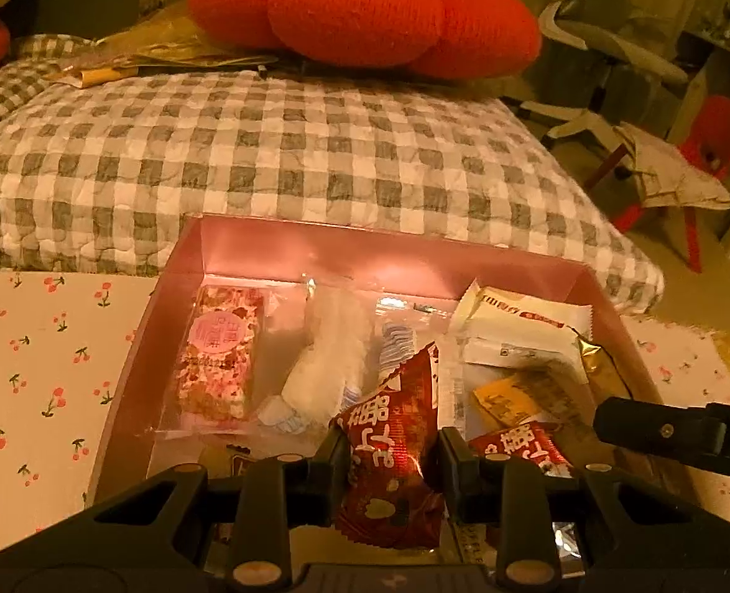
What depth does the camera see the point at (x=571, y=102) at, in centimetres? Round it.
The depth is 170 centimetres.
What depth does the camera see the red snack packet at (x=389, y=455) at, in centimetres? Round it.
The depth is 13 centimetres.
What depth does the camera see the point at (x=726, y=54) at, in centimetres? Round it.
The depth is 134 centimetres.
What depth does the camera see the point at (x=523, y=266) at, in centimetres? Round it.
The depth is 29 centimetres.
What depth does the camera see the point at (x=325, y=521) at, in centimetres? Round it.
The depth is 10 centimetres.
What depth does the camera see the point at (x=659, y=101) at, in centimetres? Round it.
The depth is 169 centimetres.
